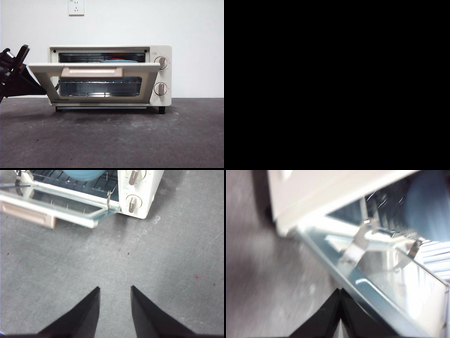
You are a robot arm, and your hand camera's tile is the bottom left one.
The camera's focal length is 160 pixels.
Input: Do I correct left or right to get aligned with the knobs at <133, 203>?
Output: Right.
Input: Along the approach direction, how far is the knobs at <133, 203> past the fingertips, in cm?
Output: About 24.7 cm.
